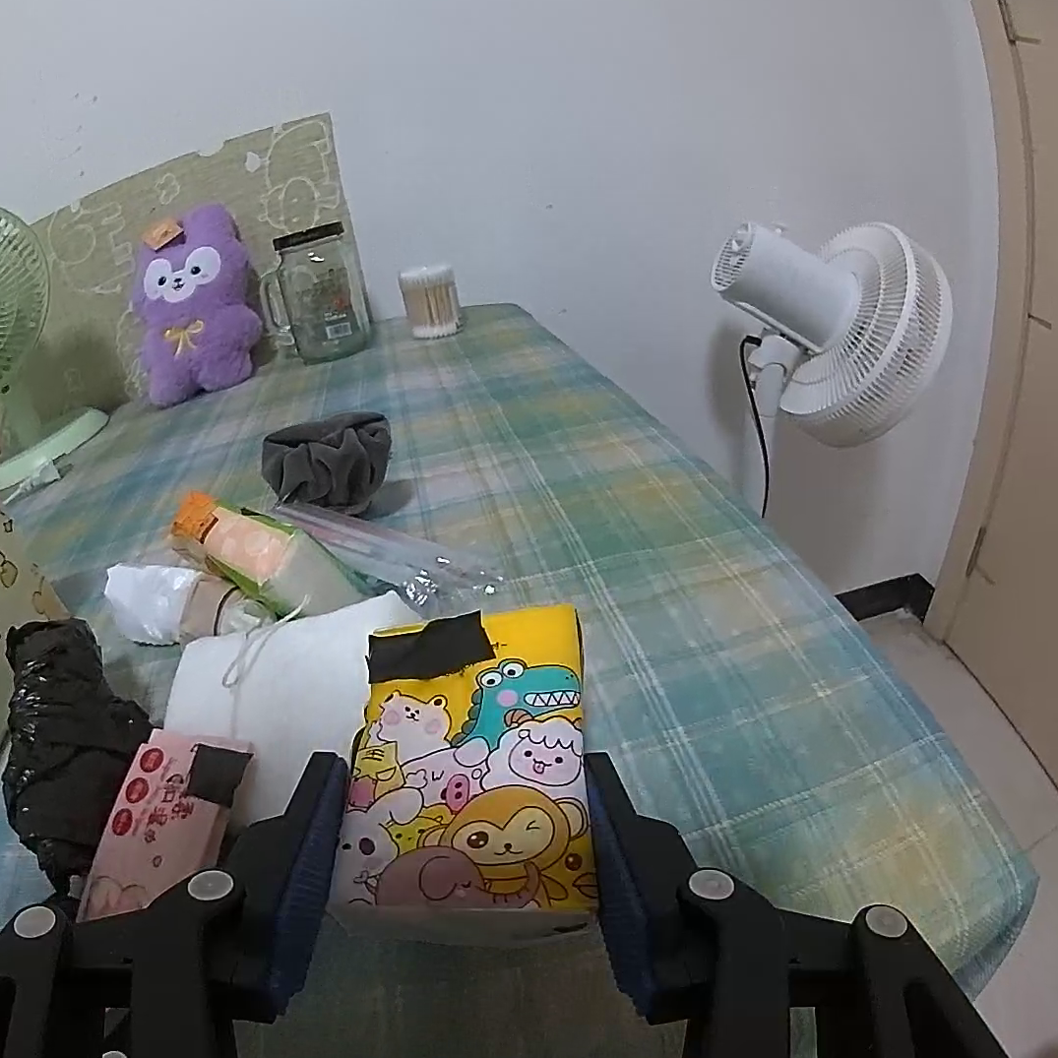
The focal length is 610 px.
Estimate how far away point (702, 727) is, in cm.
16.4
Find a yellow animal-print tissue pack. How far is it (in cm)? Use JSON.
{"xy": [466, 815], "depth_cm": 10.5}
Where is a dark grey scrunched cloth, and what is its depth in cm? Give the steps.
Pixel: (329, 460)
Opposite edges: (326, 417), (326, 507)
Apparent size = 507 − 417 = 90 px
Real size ≈ 4.0 cm
Distance = focal length × real size / apparent size = 610 × 4.0 / 90 = 27.1 cm
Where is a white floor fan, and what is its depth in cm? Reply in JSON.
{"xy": [859, 313], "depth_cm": 47.9}
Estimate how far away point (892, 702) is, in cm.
15.2
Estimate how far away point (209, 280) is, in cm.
52.1
